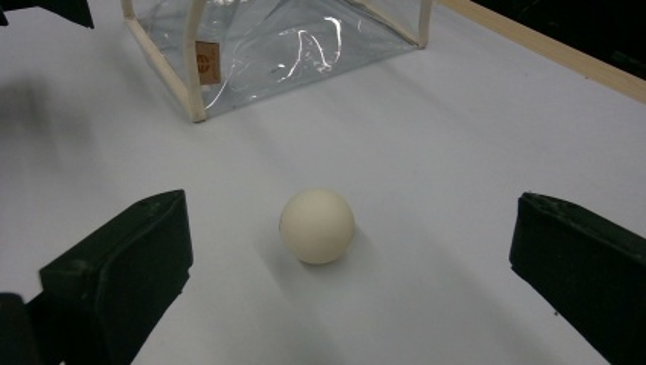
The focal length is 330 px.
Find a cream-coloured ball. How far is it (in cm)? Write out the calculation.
Pixel: (317, 218)
Opposite edges: (279, 226), (354, 226)
Size in the image = 354 − 279 = 75 px
Actual size ≈ 3.8 cm
Distance from the camera = focal length × actual size / size in the image = 330 × 3.8 / 75 = 16.7 cm
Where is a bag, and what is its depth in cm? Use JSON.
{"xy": [233, 50], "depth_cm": 32.9}
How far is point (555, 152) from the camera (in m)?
0.251
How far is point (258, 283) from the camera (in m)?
0.177
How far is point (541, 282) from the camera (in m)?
0.081
